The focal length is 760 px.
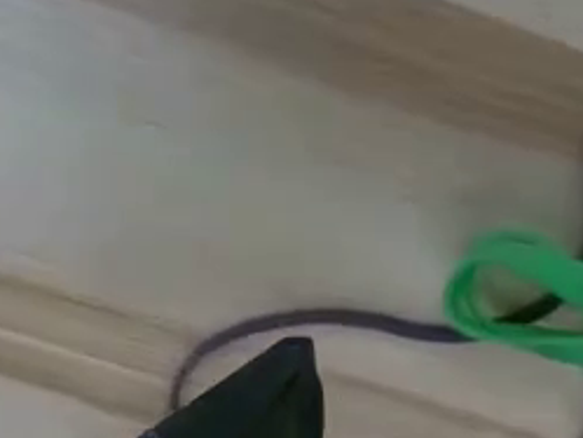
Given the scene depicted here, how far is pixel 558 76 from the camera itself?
119 mm

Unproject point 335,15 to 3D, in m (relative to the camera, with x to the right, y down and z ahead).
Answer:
(0.008, -0.033, 0.124)

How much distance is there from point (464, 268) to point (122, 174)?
0.064 meters

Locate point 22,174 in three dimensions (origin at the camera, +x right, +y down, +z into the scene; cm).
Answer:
(-4.8, -0.8, 14.9)

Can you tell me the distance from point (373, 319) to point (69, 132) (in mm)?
64

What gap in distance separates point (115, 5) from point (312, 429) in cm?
7.7

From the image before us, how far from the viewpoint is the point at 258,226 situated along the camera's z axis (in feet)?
0.467

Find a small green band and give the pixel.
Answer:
[551,298]

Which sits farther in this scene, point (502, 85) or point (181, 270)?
point (181, 270)

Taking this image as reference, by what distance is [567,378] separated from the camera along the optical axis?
0.458 ft

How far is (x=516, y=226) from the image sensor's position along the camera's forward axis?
13.1 centimetres

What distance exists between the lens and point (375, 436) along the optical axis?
0.155 metres

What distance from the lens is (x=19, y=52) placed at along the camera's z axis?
0.140 meters

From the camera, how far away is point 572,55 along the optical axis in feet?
0.386

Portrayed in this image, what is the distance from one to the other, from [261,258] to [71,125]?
0.041 m

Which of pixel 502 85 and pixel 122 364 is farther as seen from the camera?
pixel 122 364

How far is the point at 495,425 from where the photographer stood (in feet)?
0.483

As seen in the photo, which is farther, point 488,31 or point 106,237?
point 106,237
